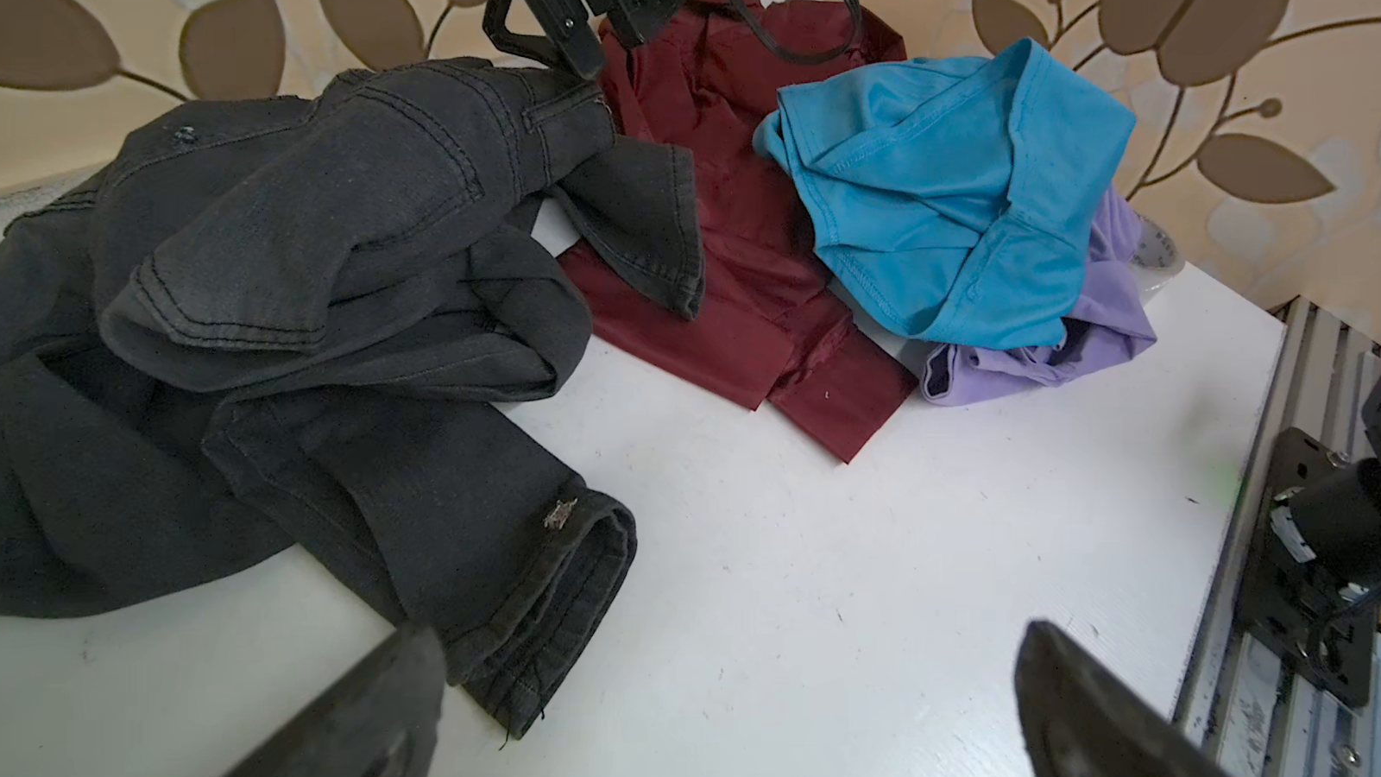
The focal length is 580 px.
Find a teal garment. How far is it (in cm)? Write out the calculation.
Pixel: (943, 196)
Opposite edges: (762, 122), (1091, 229)
Size in the image = sqrt((1091 - 762)^2 + (229 - 122)^2) = 346 px
Actual size ≈ 24.1 cm
Distance from the camera = focal length * actual size / size in the image = 580 * 24.1 / 346 = 40.4 cm
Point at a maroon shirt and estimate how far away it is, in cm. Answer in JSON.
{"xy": [766, 239], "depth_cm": 45.6}
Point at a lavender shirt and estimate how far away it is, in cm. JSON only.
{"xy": [1026, 365], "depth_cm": 40.3}
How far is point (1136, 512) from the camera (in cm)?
39.4
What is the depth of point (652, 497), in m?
0.337
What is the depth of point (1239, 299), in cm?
57.1
